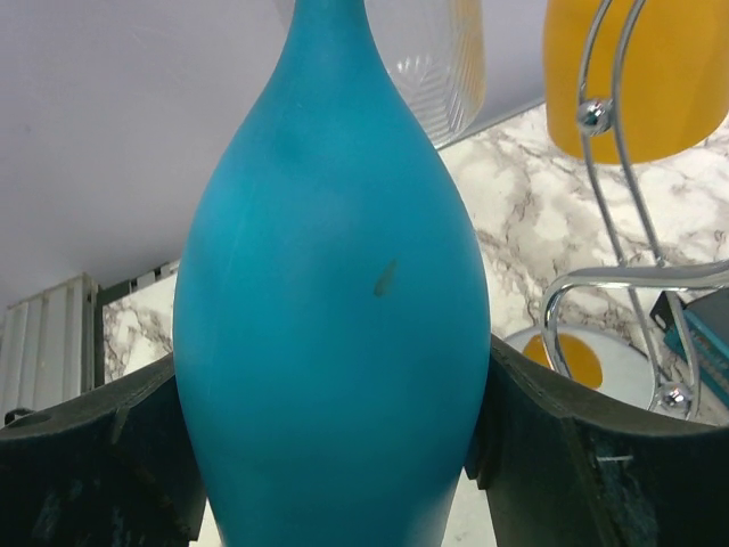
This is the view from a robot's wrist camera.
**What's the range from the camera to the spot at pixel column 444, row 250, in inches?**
3.0 in

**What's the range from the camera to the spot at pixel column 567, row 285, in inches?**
8.8 in

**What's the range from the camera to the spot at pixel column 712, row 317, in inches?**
11.5 in

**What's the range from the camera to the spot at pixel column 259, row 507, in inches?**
3.2 in

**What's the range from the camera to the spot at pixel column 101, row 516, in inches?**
2.8 in

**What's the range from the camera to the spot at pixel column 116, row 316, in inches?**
18.5 in

